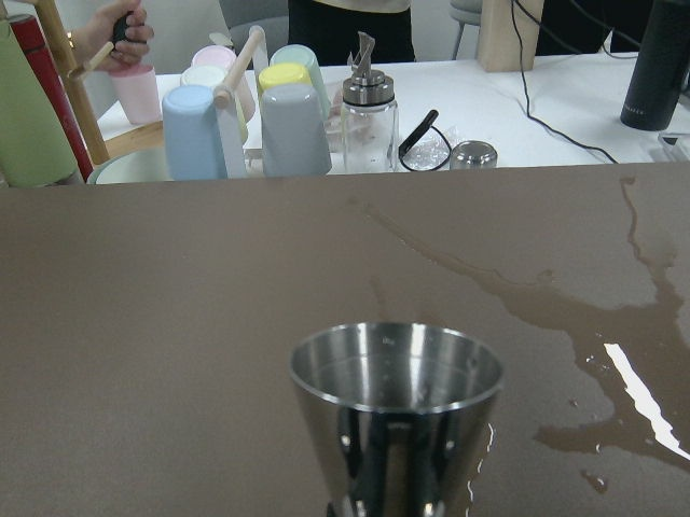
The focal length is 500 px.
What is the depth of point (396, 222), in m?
0.405
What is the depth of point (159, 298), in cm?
34.3
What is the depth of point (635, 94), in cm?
75.1
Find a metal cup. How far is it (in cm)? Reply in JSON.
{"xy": [398, 414], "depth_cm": 16.3}
